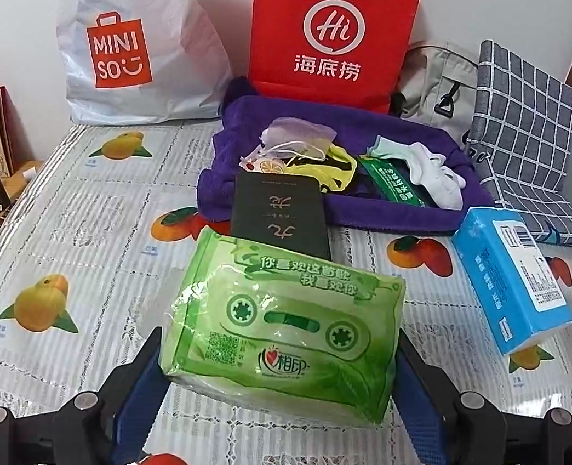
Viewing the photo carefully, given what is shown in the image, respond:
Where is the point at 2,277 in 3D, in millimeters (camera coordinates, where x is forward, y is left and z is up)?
(250, 287, -43)

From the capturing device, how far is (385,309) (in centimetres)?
10.4

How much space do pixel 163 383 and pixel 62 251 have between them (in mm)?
270

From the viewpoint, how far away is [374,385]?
94mm

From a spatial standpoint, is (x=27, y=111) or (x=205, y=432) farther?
(x=27, y=111)

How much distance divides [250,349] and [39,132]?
0.794 m

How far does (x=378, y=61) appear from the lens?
43.9 centimetres

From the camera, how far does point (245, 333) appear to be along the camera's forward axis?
0.097 m

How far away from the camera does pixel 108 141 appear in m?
0.408

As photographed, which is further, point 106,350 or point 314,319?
point 106,350

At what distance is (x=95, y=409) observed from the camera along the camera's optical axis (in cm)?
6.6

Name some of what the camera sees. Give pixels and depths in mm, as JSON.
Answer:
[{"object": "small green packet", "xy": [396, 182], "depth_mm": 420}, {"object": "yellow cloth", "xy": [328, 166], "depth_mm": 390}, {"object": "red paper bag", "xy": [333, 23], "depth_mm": 399}, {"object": "white MINISO bag", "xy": [136, 23], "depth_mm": 306}, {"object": "dark green box", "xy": [281, 215], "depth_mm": 273}, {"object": "green tissue pack", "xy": [284, 325], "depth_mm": 98}]

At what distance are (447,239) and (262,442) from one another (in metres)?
0.307

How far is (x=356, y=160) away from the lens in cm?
44.3

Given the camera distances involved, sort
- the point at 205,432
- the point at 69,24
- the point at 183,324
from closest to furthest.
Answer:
the point at 183,324
the point at 205,432
the point at 69,24

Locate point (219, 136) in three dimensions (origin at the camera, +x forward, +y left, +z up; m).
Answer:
(0.392, 0.080, 0.117)

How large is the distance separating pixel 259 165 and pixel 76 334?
26.4 cm

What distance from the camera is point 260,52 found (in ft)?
1.437
